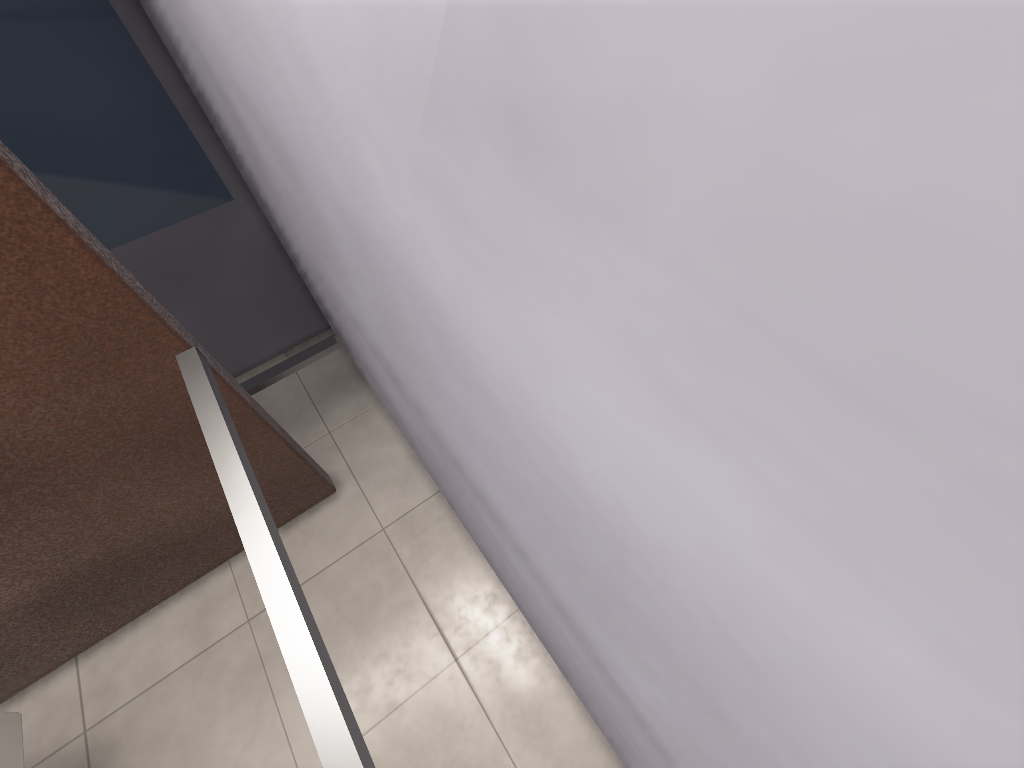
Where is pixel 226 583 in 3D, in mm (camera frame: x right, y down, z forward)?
(-986, 689, 1585)

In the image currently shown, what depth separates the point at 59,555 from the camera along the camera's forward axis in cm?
119.0

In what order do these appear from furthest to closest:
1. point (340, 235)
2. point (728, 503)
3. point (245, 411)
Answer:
point (245, 411), point (340, 235), point (728, 503)

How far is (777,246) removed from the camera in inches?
3.00

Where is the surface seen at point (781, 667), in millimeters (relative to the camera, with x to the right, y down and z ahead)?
(91, 96, 156)

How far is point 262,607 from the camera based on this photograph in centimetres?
153.2

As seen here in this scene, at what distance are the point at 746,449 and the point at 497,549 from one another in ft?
2.851

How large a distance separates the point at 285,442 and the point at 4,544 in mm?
630

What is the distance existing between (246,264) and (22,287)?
1076 millimetres

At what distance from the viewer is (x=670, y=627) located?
0.236 meters

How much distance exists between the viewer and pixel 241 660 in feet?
4.745

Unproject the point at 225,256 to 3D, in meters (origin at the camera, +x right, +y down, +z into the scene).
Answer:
(-1.085, -0.483, 1.737)

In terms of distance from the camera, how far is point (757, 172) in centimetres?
7.2

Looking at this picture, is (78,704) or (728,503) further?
(78,704)

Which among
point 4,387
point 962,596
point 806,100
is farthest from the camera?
point 4,387

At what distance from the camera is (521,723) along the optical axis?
1305 mm

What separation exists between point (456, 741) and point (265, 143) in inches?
59.05

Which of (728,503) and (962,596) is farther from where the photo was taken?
(728,503)

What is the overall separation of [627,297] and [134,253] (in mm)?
1991

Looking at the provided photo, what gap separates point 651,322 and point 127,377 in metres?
1.237

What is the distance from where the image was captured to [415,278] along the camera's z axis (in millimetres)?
295

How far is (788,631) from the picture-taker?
13.9 centimetres

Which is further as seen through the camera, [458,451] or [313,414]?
[313,414]
